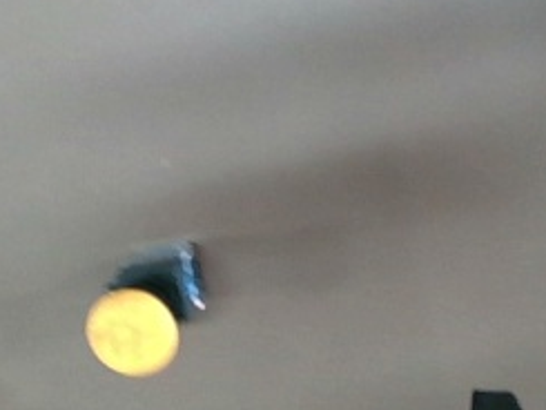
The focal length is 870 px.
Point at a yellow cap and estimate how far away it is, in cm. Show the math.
Location: (130, 328)
Endpoints: (99, 299), (166, 367)
Size in the image = √((166 − 99)² + (367 − 299)²) = 95 px
Physical size ≈ 4.3 cm
Distance from the camera = focal length × physical size / size in the image = 870 × 4.3 / 95 = 39.4 cm
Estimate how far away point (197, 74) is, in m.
0.43
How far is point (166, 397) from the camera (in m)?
0.46
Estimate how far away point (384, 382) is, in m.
0.45
